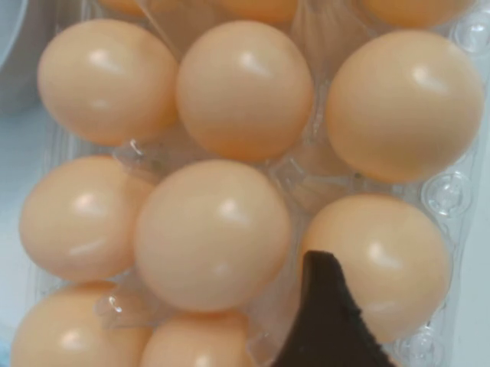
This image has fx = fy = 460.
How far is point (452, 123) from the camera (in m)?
0.130
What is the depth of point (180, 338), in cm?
14.8
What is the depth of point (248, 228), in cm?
13.4
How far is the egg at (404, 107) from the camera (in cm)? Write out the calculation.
True span: about 4.4 cm
Edge pixels: (352, 55), (456, 159)
Apparent span = sqrt((456 - 352)^2 + (159 - 55)^2) = 147 px
Depth = focal length * true span / apparent span = 460 * 4.4 / 147 = 13.8 cm
